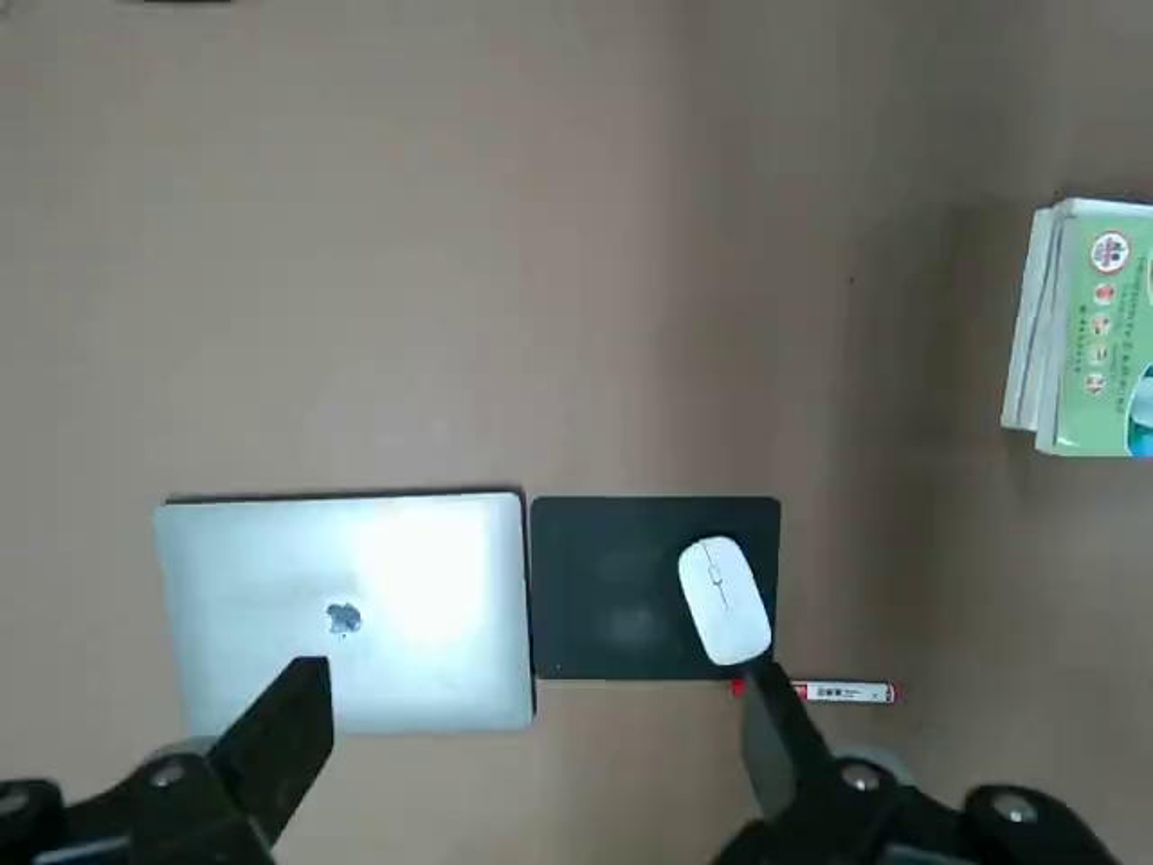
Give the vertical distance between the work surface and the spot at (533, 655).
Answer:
Its height is 0.0 centimetres.
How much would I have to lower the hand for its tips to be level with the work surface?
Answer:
The drop is 42.0 centimetres.
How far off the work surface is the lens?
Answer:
The camera is at 56.5 centimetres.
